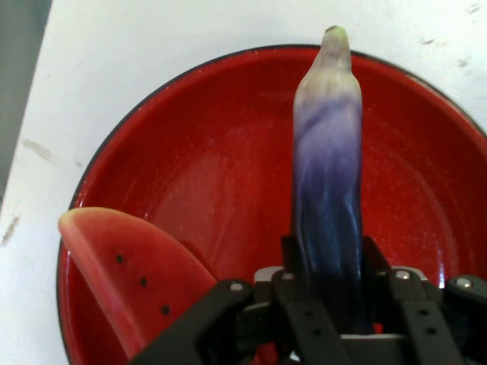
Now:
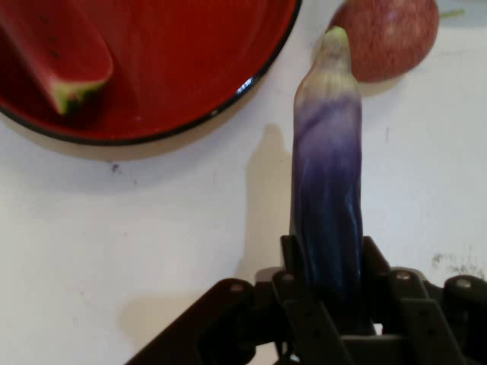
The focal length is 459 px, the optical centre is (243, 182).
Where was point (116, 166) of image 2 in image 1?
out of view
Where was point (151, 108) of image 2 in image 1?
out of view
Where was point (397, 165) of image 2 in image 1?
out of view
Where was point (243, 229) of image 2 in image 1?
out of view
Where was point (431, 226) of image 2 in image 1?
out of view
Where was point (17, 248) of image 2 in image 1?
out of view
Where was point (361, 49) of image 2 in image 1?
out of view
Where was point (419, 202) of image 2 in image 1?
out of view
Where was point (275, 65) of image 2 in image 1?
out of view
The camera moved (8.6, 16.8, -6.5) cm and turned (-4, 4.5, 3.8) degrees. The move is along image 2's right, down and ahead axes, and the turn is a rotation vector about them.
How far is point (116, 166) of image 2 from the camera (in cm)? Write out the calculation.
Match in image 1: out of view, so can't triangulate
Estimated depth ≈ 31.8 cm
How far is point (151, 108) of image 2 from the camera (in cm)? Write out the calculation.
Match in image 1: out of view, so can't triangulate
Estimated depth ≈ 31.7 cm
